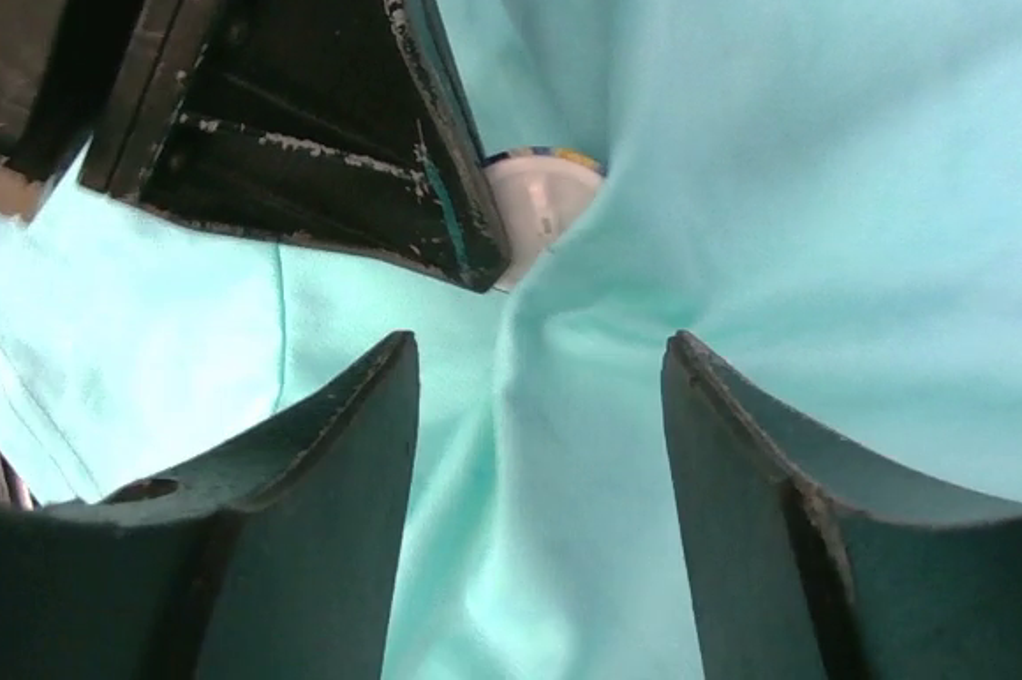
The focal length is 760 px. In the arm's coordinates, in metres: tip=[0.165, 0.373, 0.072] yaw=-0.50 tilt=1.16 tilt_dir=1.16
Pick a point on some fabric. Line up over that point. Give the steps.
Fabric: at (911, 55)
Spot straight below the gripper: (589, 378)
Gap right in the picture ≈ 0.093 m
Gap up in the picture ≈ 0.088 m
Picture right, in the arm's axes = (cos(yaw), sin(yaw)) = (cos(-0.50), sin(-0.50)) = (0.878, -0.479)
Picture up, in the arm's axes = (-sin(yaw), cos(yaw)) = (0.479, 0.878)
Move = gap right · picture right + gap up · picture up = 0.093 · (0.878, -0.479) + 0.088 · (0.479, 0.878) = (0.124, 0.033) m
Goal = tip + move = (0.165, 0.373) + (0.124, 0.033) = (0.289, 0.406) m
Length of the move = √(0.124² + 0.033²) = 0.128 m
Lined up already (within 0.02 m)? 0.128 ≥ 0.02, so no
